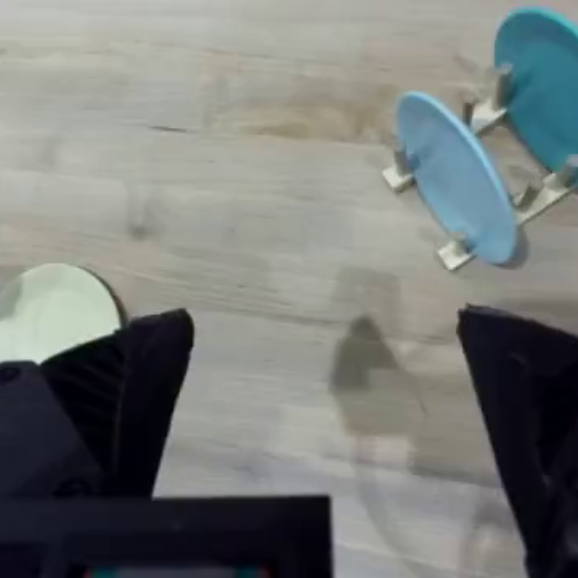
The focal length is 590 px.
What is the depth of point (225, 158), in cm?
44.8
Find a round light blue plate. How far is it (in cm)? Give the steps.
Pixel: (463, 190)
Edge pixels: (406, 95), (505, 260)
Size in pixels = √((505 − 406)² + (260 − 95)²) = 192 px
True size ≈ 10.9 cm
Depth = focal length × true size / size in pixels = 590 × 10.9 / 192 = 33.5 cm
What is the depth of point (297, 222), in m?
0.43
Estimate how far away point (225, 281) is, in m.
0.44
